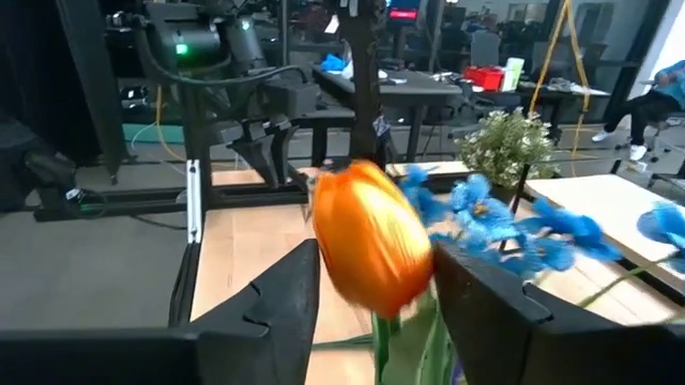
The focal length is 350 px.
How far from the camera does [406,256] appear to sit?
100mm

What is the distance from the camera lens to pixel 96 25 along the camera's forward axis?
2.30 meters

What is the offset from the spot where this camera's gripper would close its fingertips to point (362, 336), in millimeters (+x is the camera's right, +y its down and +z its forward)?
(6, 167, 334)

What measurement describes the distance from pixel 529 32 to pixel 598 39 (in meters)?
1.10

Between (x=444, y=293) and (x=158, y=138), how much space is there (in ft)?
11.40

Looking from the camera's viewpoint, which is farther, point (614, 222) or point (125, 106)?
point (125, 106)

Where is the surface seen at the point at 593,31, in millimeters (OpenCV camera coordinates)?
(2913, -1917, 4085)

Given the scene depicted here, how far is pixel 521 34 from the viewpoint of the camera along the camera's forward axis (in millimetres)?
3783

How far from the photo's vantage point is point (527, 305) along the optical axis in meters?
0.06

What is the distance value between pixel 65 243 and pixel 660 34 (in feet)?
19.73

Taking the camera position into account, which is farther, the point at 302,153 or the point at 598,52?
the point at 598,52

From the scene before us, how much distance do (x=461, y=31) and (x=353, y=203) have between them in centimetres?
420.2

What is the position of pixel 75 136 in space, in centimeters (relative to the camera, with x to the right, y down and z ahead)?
(-189.6, -38.7, 237.2)

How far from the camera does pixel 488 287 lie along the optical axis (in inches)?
2.85

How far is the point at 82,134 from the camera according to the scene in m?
2.43

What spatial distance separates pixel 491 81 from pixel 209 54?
2.41 metres

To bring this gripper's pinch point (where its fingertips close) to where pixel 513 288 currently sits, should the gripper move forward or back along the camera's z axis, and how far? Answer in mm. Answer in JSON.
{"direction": "back", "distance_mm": 38}

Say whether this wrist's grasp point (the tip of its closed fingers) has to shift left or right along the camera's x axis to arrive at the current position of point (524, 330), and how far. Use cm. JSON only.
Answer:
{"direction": "right", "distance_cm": 2.0}

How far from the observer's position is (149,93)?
3.10 meters

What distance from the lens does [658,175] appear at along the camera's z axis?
9.586ft

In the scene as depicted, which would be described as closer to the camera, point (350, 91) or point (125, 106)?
point (350, 91)

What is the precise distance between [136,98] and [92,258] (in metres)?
1.91

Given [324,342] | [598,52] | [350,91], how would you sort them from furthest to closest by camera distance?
[598,52]
[350,91]
[324,342]

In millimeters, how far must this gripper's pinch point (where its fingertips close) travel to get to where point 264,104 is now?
332

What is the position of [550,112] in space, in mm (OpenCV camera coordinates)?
(1795, -707, 3063)

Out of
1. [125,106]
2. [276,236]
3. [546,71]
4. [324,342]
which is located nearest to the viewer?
[324,342]

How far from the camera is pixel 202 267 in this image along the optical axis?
0.54 meters
